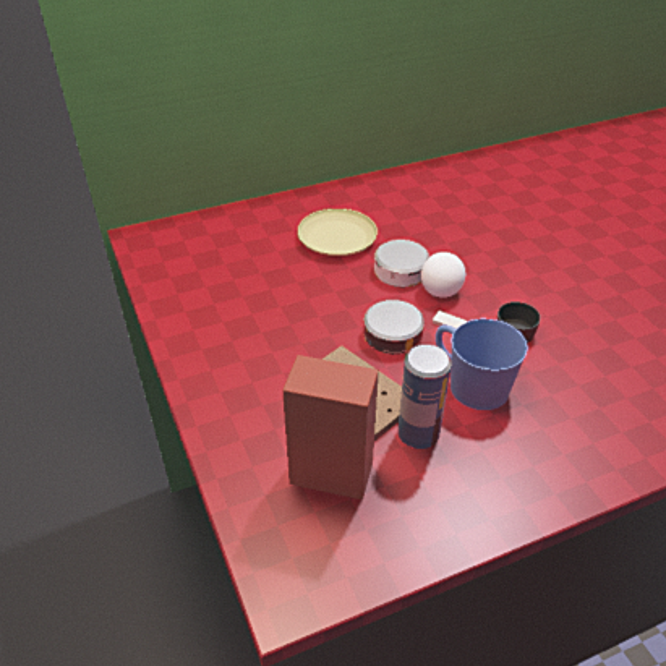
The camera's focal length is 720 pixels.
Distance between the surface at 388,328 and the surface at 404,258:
165mm
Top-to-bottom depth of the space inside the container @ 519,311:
30mm
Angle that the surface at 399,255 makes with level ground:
0 deg
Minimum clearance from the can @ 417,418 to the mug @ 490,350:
46mm
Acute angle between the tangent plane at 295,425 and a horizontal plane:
90 deg
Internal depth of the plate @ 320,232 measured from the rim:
14mm
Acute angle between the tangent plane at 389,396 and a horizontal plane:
2 deg
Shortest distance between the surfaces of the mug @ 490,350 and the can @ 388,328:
30mm
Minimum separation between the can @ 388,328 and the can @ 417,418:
116mm
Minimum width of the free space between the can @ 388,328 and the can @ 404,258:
67mm
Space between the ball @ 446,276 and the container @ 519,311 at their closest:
71mm
